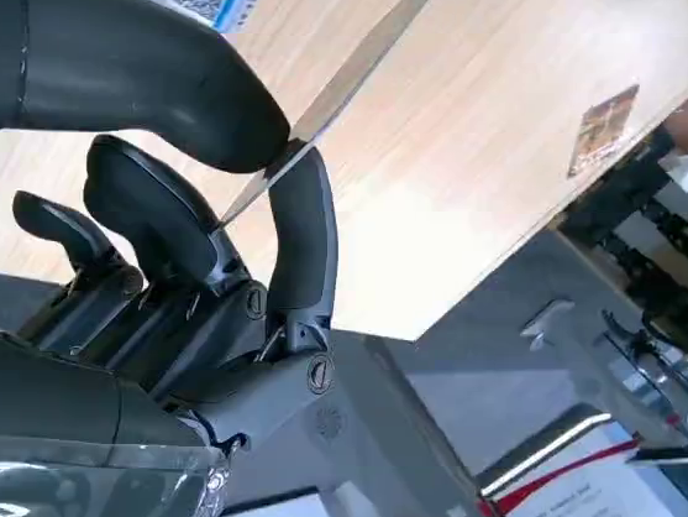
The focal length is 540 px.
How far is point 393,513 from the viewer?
4.412 feet

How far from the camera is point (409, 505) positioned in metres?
1.31

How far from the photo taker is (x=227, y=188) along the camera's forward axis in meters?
0.31

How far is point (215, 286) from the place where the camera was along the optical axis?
0.13 m
